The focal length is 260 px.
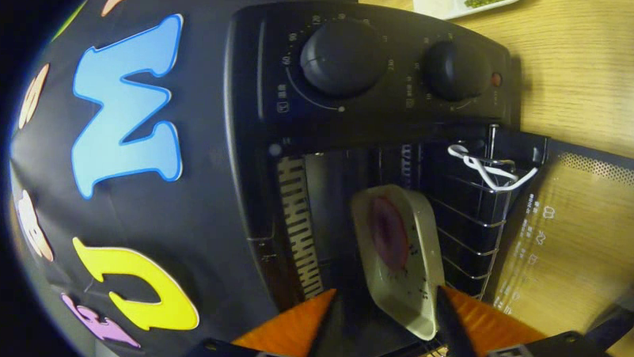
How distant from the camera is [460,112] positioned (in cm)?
12.3

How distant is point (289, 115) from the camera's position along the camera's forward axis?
106 mm

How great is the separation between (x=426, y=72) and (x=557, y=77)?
0.341 ft

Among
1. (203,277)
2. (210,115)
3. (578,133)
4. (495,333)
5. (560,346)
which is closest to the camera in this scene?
(560,346)

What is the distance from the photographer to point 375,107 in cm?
11.2

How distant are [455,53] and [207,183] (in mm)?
520

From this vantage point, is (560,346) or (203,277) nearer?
(560,346)

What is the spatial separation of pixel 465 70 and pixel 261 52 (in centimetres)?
10.0

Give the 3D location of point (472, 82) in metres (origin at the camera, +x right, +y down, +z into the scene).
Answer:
(0.079, -0.060, 0.107)

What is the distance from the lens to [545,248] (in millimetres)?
128

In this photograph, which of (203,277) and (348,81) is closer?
(348,81)

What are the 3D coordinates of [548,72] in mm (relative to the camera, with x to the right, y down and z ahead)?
(152, -89, 105)

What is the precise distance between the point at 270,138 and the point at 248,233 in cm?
5.1

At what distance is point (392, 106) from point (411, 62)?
0.029 meters

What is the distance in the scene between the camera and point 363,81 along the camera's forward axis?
9.8 centimetres

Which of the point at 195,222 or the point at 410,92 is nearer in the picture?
the point at 410,92

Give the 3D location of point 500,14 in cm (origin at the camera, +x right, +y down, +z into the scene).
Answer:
(13.6, -16.0, 12.4)

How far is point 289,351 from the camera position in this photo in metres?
0.076

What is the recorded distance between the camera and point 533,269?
139 mm

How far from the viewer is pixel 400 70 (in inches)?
4.27

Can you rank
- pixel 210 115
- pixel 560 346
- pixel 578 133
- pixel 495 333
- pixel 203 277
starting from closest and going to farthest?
pixel 560 346 → pixel 495 333 → pixel 578 133 → pixel 210 115 → pixel 203 277

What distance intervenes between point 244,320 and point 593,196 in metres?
0.794

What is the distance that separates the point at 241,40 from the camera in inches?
3.62
